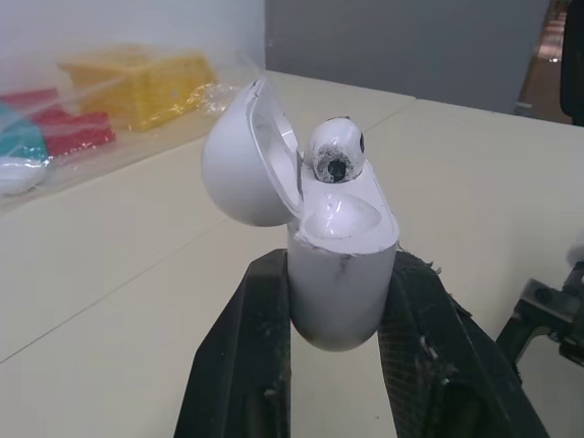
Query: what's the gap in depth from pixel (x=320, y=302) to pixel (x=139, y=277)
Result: 18.1 centimeters.
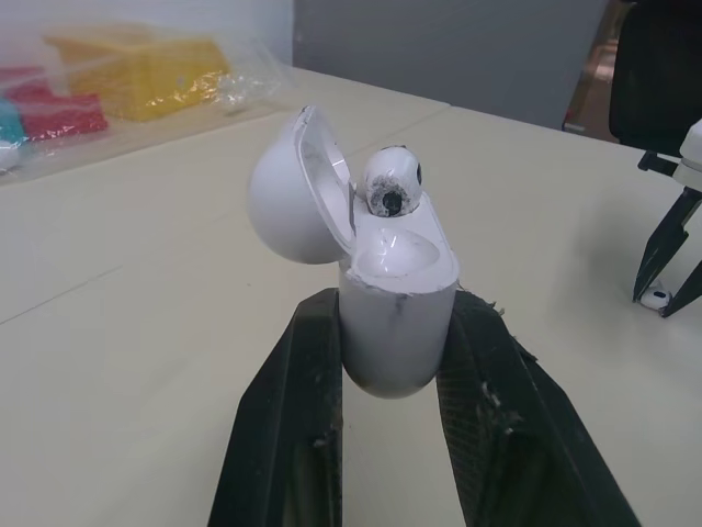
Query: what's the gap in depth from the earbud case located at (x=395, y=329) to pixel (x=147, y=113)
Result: 39.5 centimeters.
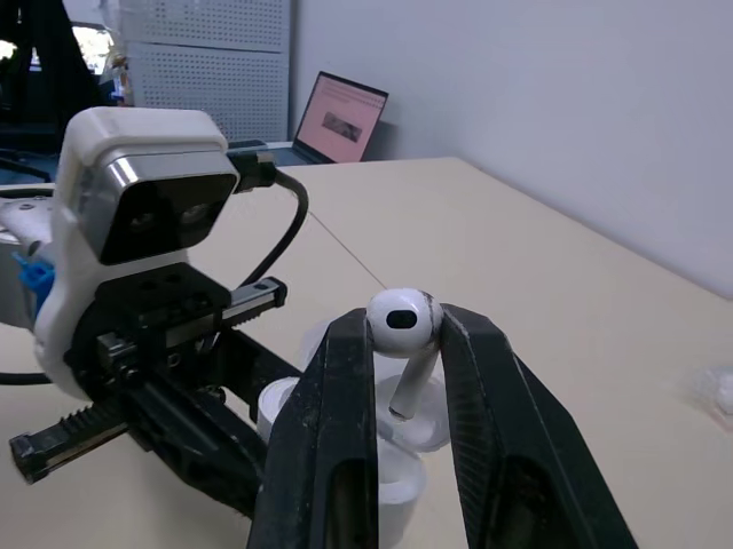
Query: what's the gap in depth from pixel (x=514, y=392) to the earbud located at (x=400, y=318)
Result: 2.9 centimeters.
